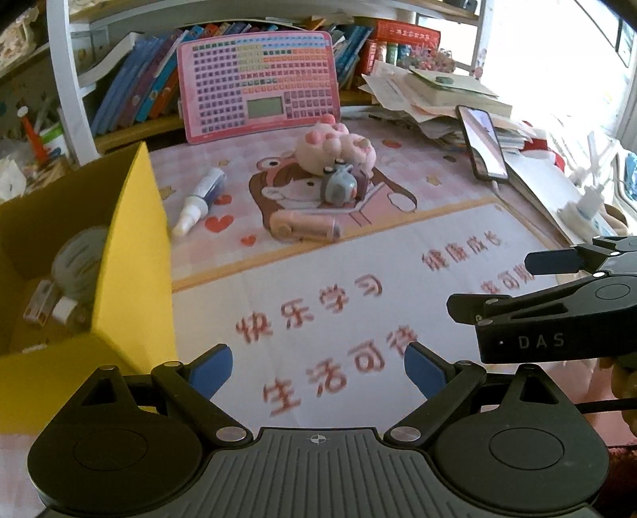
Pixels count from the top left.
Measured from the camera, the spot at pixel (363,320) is 0.252 m away.
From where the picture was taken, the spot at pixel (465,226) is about 0.354 m away.
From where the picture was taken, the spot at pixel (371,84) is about 0.540 m away.
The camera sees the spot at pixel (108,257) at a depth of 0.126 m.
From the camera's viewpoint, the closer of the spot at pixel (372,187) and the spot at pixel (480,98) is the spot at pixel (372,187).
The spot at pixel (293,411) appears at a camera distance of 0.197 m.
